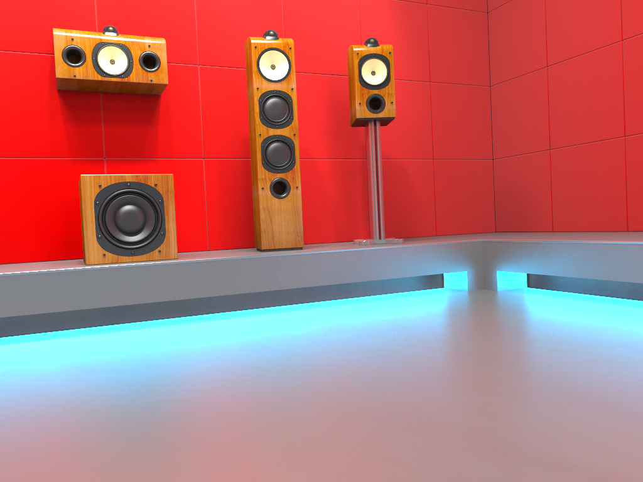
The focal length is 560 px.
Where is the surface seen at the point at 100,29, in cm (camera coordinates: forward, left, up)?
(279, 110, 106)

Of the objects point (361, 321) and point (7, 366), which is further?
point (361, 321)

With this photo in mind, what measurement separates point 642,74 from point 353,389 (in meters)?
2.50

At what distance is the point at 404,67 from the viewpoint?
353 cm

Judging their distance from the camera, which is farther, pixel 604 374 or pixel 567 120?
pixel 567 120

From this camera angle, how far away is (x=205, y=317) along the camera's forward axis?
2334 mm

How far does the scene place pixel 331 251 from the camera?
2.45m

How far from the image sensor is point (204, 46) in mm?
3002

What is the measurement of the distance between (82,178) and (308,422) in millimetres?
1577

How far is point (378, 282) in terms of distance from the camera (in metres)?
2.79

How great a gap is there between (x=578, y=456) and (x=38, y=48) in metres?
2.82

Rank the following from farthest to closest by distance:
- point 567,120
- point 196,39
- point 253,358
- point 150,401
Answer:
point 567,120, point 196,39, point 253,358, point 150,401

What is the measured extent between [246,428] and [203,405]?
18 cm

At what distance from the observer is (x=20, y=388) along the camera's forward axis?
1.39 m

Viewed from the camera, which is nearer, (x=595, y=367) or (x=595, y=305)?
(x=595, y=367)

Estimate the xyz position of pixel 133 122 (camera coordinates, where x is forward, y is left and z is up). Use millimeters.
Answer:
(2856, 965, 610)

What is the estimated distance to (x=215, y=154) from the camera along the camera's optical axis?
119 inches

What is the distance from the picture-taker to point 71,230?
8.99 ft

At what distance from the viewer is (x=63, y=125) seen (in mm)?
2721

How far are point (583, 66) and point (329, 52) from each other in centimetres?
144

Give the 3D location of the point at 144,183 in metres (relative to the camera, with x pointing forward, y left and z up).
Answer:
(2.30, 0.73, 0.24)

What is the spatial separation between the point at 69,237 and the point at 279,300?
110cm

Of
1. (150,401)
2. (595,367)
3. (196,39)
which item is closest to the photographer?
(150,401)
